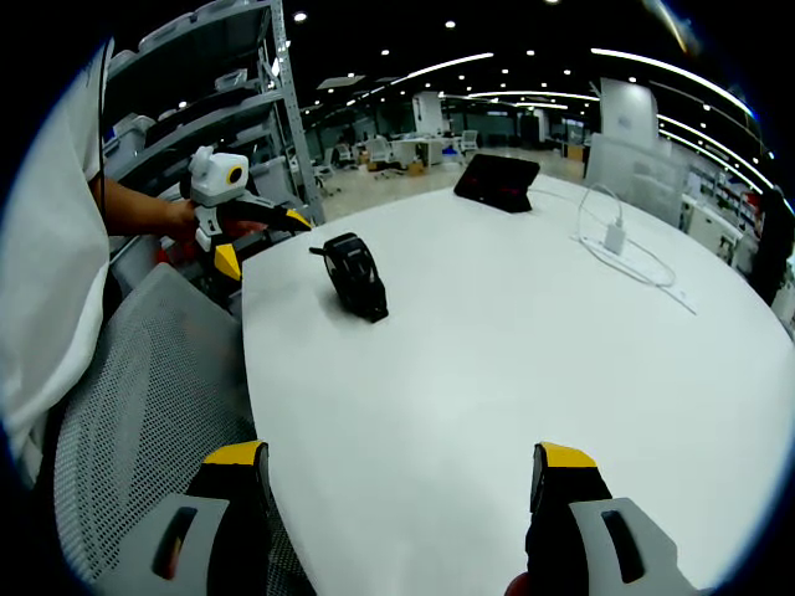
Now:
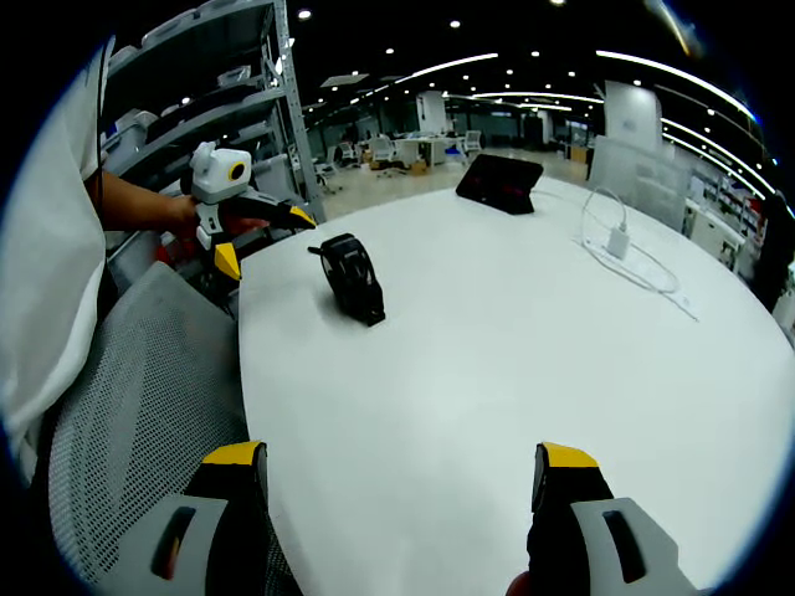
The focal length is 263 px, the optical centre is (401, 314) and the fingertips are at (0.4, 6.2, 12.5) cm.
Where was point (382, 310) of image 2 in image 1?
[385, 307]
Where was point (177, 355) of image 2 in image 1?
[181, 357]
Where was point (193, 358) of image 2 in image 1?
[197, 360]
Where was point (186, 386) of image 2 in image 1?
[191, 387]
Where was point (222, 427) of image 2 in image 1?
[227, 427]
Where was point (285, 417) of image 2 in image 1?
[285, 417]
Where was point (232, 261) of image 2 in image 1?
[233, 262]
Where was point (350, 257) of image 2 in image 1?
[354, 256]
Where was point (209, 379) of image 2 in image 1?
[213, 380]
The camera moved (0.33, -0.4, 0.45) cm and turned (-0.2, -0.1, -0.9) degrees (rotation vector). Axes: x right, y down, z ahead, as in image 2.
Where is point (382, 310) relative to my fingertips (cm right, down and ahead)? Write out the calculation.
In image 1: (385, 307)
Lens distortion: small
With the camera's turn undone = (385, 307) rotated by (0.2, 0.1, 0.9) degrees = (386, 306)
Parallax in x = 386 − 382 = 4 px, too small to triangulate
Depth ≈ 29.7 cm
Right of the camera = (x − centre x) × depth ÷ focal length = (382 − 401) × 29.7 ÷ 263 = -2.1 cm
Down from the camera = (y − centre y) × depth ÷ focal length = (310 − 314) × 29.7 ÷ 263 = -0.5 cm
Offset = (right, down, depth) − fingertips = (-2.1, -0.5, 29.7) − (0.4, 6.2, 12.5) = (-2.5, -6.7, 17.2) cm
Is that point where the fingertips would close? no
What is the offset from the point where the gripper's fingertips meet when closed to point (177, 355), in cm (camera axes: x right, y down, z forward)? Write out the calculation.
In image 1: (181, 357)
Lens distortion: too large to triangulate
Depth ≈ 20.2 cm
Right of the camera ≈ -23.9 cm
Down from the camera ≈ 4.4 cm
Offset = (right, down, depth) − fingertips = (-23.9, 4.4, 20.2) − (0.4, 6.2, 12.5) = (-24.3, -1.8, 7.7) cm
Is that point where the fingertips would close? no
